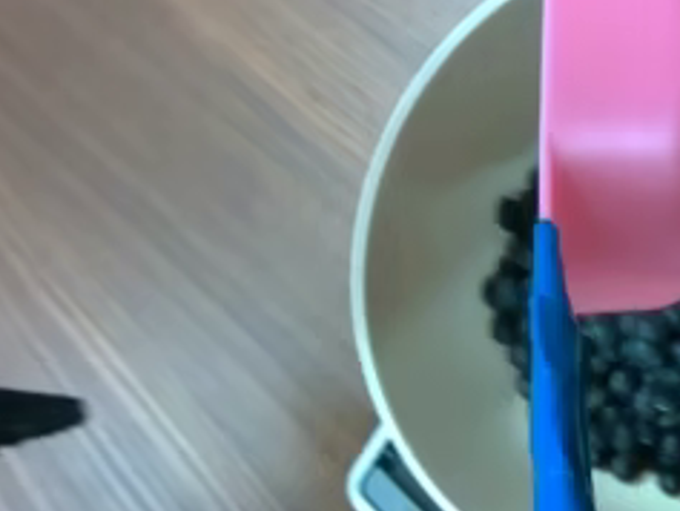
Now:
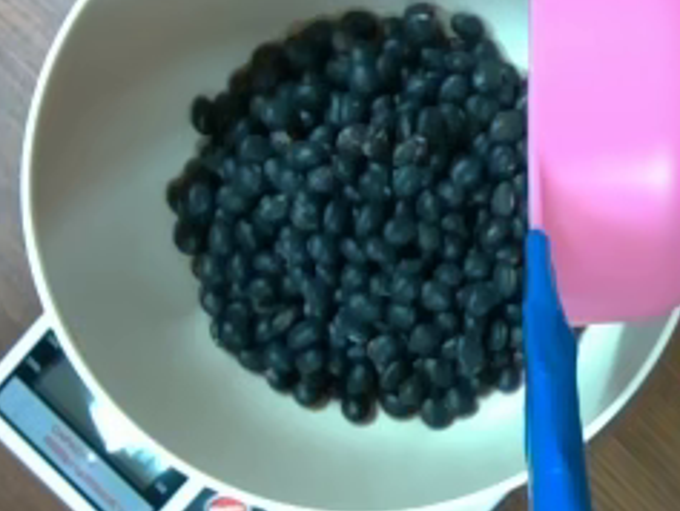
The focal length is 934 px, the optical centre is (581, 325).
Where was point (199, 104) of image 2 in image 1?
[504, 204]
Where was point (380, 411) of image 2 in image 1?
out of view
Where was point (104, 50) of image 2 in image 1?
[416, 168]
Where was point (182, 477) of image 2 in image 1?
out of view
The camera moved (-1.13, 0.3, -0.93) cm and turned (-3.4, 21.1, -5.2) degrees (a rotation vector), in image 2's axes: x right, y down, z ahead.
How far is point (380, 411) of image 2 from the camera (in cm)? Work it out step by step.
Match in image 1: out of view, so can't triangulate
Depth ≈ 28.4 cm
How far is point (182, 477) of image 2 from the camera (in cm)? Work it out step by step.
Match in image 1: out of view, so can't triangulate
Depth ≈ 30.4 cm
